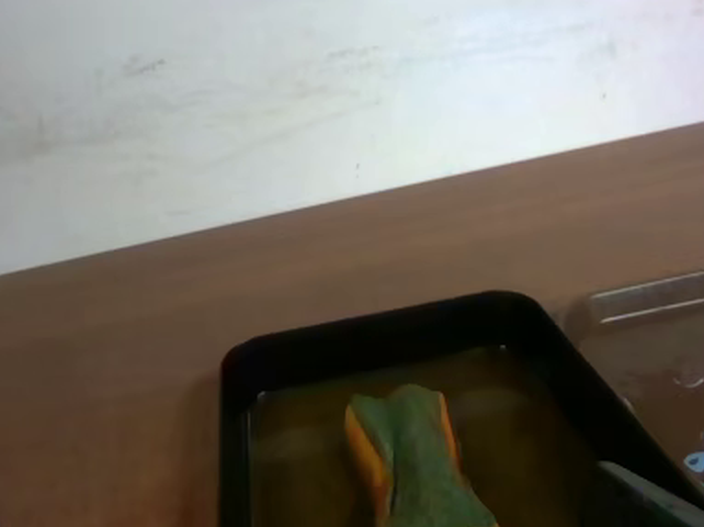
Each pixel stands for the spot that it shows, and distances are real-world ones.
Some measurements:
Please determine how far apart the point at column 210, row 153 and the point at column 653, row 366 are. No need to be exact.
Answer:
17 in
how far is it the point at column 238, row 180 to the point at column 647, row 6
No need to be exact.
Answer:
17 in
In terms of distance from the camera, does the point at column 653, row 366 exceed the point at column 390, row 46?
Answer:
no
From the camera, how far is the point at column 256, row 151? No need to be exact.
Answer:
24 in
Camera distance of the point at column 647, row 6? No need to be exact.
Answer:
24 in
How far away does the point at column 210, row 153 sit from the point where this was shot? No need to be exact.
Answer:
23 in
